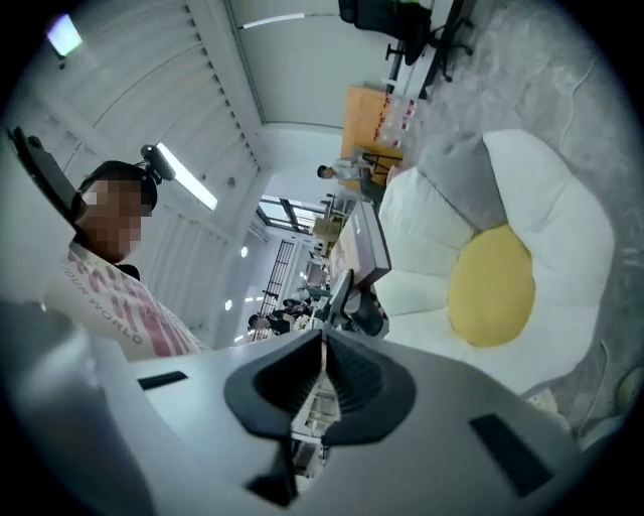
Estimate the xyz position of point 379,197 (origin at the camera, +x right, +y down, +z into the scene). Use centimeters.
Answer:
(65.2, -69.0, 170.2)

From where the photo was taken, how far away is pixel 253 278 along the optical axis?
3.822 meters

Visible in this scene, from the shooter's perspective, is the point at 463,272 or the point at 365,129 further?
the point at 365,129

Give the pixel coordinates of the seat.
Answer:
(543, 233)

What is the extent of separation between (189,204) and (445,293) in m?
2.295

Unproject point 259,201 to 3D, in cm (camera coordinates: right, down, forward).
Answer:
(-120.1, -97.4, 255.6)

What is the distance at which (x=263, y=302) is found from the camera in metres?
3.737

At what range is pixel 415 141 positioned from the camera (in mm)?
1272

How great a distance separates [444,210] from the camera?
37.9 centimetres

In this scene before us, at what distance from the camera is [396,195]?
46.0cm

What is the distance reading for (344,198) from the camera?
9.074ft

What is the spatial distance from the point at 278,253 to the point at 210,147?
9.438ft

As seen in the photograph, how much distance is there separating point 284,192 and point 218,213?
167.6 cm

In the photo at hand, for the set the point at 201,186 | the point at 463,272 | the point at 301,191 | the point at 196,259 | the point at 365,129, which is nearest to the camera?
the point at 463,272

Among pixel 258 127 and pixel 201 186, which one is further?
pixel 258 127

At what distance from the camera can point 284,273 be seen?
3.863 metres

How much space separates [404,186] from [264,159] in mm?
2863

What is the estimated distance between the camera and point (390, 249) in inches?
20.78
